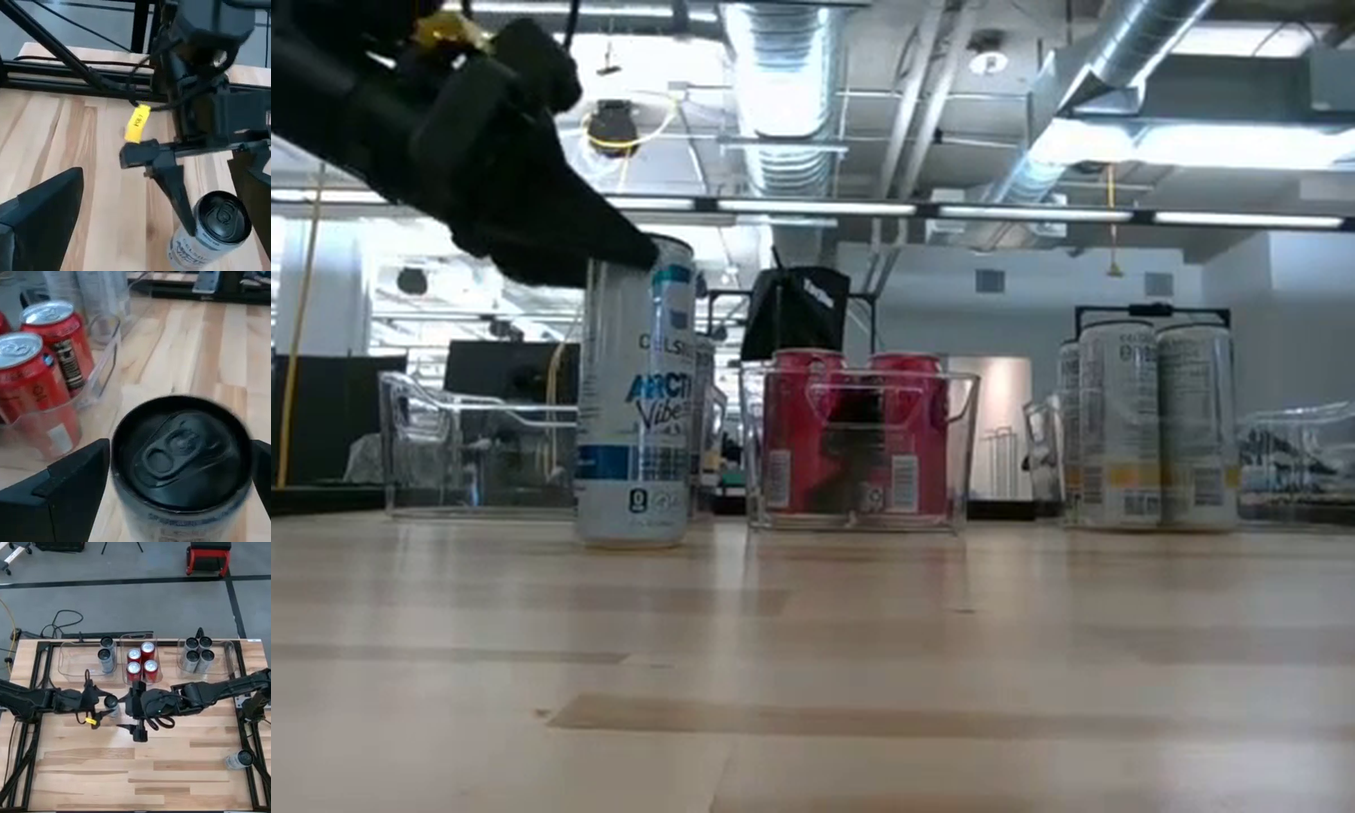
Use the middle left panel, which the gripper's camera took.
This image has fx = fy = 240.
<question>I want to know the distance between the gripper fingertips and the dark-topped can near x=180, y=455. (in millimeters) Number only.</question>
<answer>13</answer>
